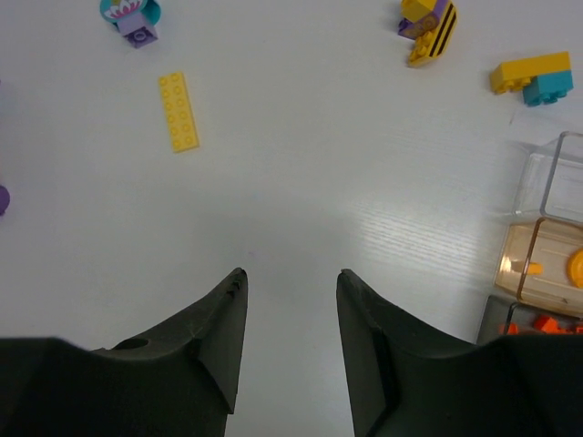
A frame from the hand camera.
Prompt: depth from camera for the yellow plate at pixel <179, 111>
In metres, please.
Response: 0.430

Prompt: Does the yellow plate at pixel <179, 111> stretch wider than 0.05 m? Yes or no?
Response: no

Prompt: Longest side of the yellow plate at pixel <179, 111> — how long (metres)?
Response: 0.096

